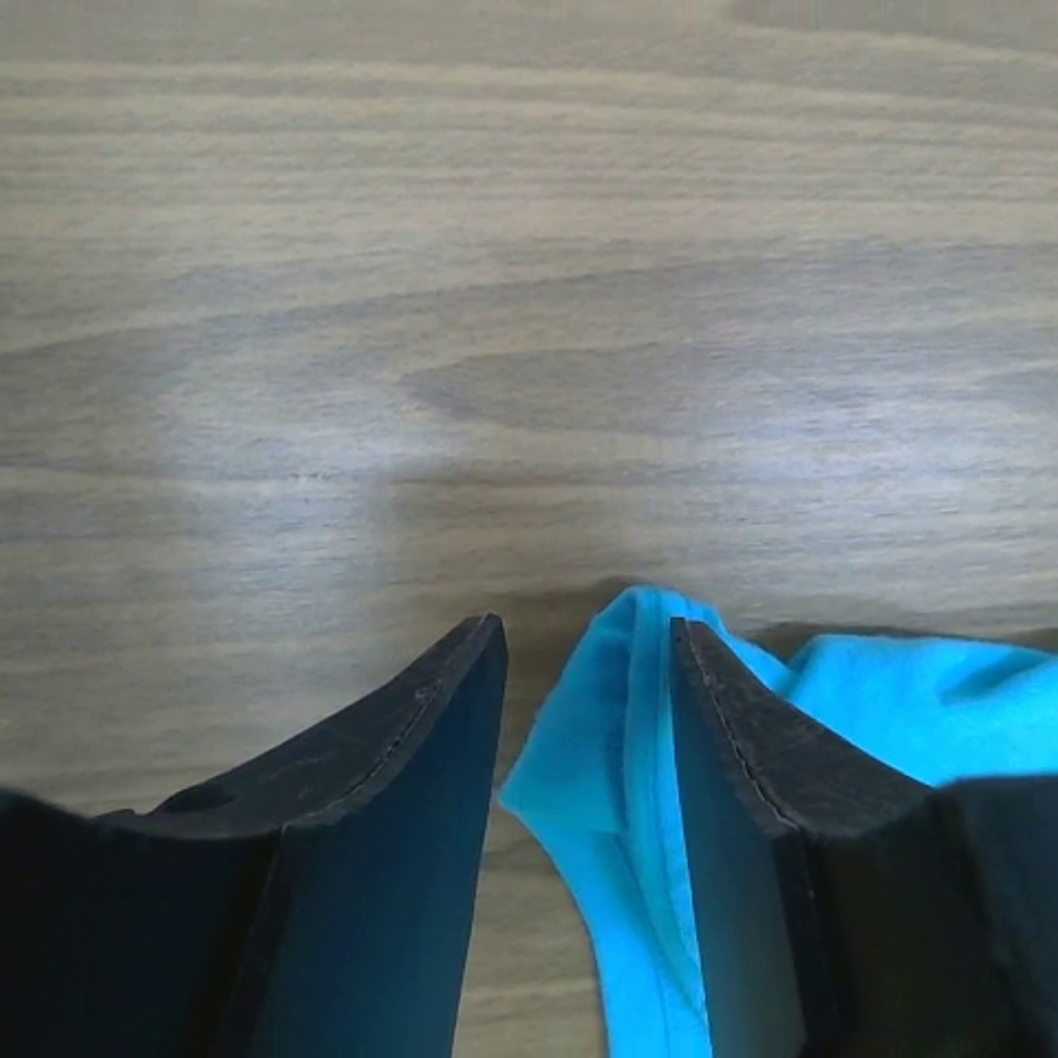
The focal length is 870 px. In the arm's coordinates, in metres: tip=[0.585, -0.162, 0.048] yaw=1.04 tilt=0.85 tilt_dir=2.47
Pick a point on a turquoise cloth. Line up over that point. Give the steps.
Turquoise cloth: pixel (948, 710)
Spot straight below the gripper: (578, 625)
Gap right in the image: about 0.070 m
Gap up in the image: about -0.018 m
Image right, in the arm's axes = (cos(yaw), sin(yaw)) = (cos(1.04), sin(1.04)) = (0.506, 0.862)
Image up, in the arm's axes = (-sin(yaw), cos(yaw)) = (-0.862, 0.506)
Move = gap right * image right + gap up * image up = 0.070 * (0.506, 0.862) + (-0.018) * (-0.862, 0.506) = (0.051, 0.051) m
New position = tip + move = (0.585, -0.162) + (0.051, 0.051) = (0.636, -0.111) m
Length of the move = sqrt(0.051^2 + 0.051^2) = 0.072 m
Lined up before the move (within 0.02 m)? 0.072 >= 0.02, so no
